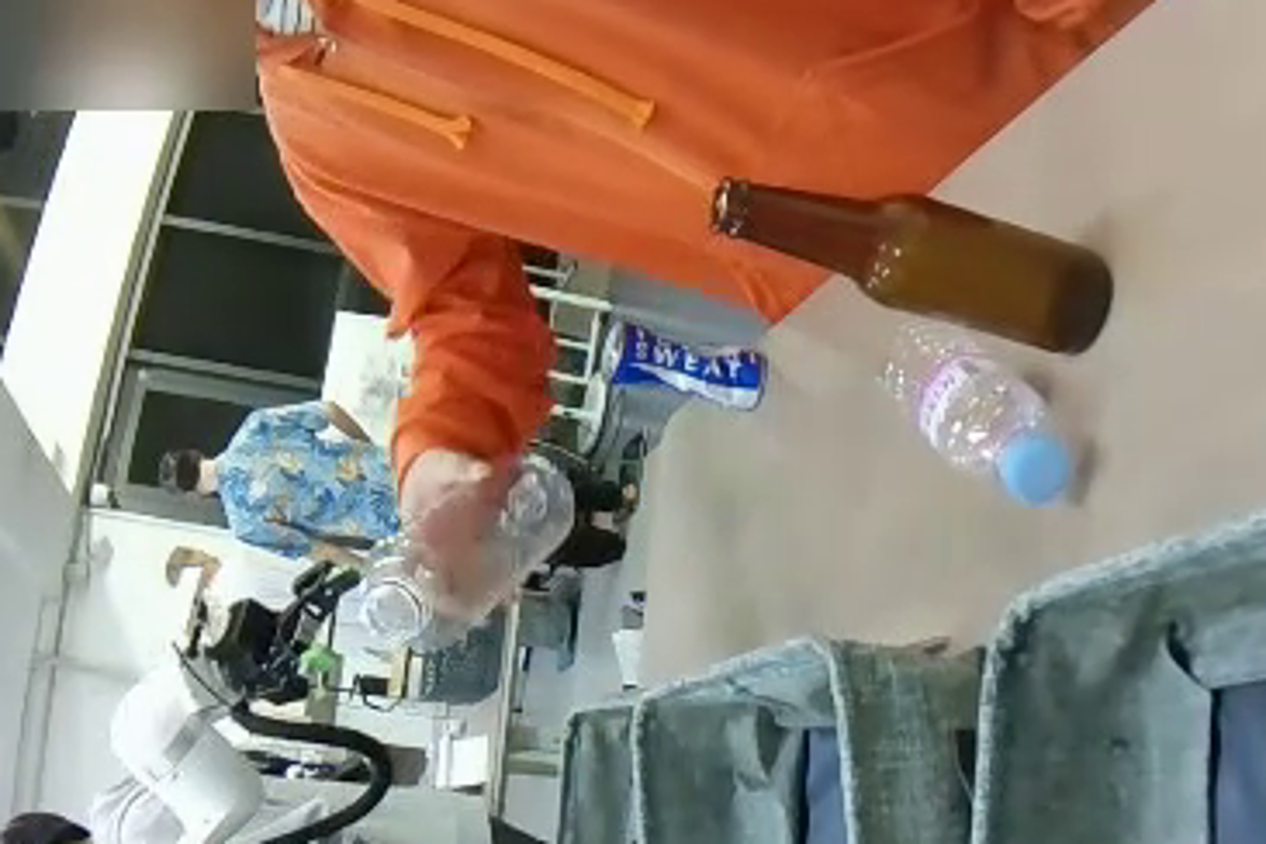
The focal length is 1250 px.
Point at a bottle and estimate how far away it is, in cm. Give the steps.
Location: (939, 261)
Edges: (717, 193), (1106, 314)
Apparent span = √((1106 − 717)² + (314 − 193)²) = 407 px
Actual span ≈ 19.3 cm
Distance from the camera = focal length × actual span ÷ apparent span = 1250 × 19.3 ÷ 407 = 59.3 cm
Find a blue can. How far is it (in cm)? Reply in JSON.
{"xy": [724, 375], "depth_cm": 102.6}
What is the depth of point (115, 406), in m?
5.468
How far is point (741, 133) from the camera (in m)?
0.832
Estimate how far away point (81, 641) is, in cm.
523.0
